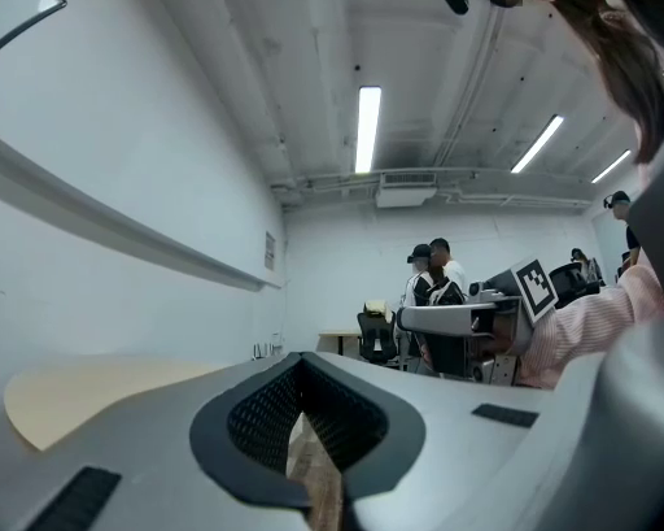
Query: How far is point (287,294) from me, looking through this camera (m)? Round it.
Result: 3.32 metres
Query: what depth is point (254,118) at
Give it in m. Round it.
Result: 1.71 metres
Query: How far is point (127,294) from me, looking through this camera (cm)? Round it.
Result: 76 centimetres
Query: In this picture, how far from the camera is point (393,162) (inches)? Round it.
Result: 117 inches
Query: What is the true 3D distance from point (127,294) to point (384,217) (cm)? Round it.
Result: 365 centimetres
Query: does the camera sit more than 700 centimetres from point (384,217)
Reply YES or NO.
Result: NO
